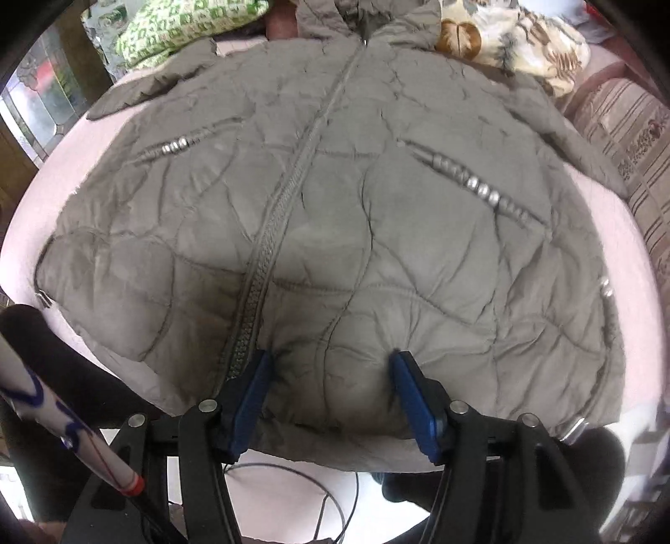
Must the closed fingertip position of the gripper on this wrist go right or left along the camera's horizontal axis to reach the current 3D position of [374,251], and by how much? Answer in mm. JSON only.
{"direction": "right", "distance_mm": 20}

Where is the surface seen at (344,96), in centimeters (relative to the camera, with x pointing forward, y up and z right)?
(20.3, 19.1, 1.2)

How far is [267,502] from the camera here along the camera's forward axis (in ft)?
1.367

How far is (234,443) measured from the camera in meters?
0.063

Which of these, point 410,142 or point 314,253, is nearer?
point 314,253

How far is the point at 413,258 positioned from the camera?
0.124 metres

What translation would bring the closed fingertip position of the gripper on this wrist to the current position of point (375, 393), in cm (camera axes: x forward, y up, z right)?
(-2.5, -0.9, 1.8)

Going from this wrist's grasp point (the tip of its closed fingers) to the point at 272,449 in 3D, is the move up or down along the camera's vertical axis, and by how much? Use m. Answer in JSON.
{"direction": "down", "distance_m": 0.039}

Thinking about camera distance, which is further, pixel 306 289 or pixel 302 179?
pixel 302 179

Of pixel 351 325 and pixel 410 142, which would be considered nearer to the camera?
pixel 351 325

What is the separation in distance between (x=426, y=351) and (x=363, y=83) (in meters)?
0.287

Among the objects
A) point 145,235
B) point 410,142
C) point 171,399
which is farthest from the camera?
point 410,142

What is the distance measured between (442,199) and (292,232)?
9.2 centimetres

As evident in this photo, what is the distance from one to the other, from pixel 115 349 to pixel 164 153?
164 mm

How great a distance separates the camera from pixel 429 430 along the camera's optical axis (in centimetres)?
6.5

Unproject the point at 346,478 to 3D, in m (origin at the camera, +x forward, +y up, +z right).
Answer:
(0.443, -0.407, 0.032)

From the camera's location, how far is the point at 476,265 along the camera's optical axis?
125 millimetres

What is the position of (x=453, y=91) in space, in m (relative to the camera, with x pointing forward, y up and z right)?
(0.237, 0.262, 0.161)

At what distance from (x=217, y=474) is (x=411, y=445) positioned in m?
0.083

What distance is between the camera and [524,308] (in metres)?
0.117

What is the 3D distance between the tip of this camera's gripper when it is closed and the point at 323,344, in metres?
0.022

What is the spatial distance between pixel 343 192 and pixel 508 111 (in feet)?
1.016

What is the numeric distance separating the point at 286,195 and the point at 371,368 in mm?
102

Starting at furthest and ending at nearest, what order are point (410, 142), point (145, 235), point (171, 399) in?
point (410, 142), point (145, 235), point (171, 399)

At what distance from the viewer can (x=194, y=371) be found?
0.348ft

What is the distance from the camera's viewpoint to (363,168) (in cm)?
15.0

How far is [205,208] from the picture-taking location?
0.428ft
